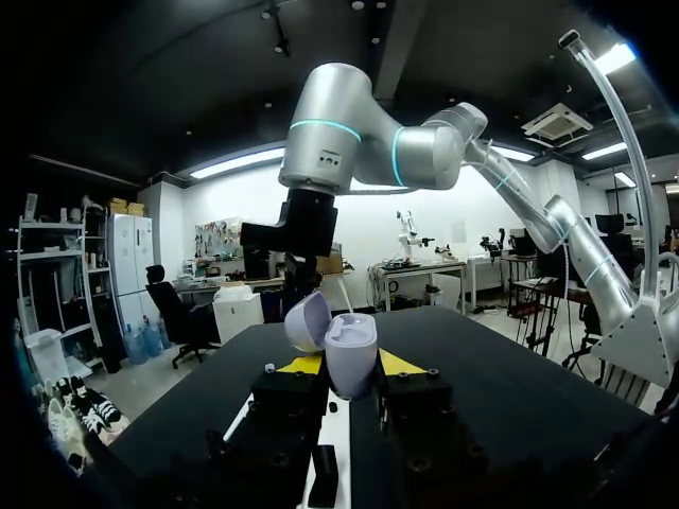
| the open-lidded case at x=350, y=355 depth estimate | 0.3 feet |
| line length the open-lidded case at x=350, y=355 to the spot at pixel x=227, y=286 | 8.0 feet |
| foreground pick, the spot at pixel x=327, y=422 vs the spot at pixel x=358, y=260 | the spot at pixel x=327, y=422 |
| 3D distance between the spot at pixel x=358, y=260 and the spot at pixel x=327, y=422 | 9.5 feet |
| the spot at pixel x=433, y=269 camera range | 7.5 feet |
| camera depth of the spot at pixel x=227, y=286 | 7.0 feet |
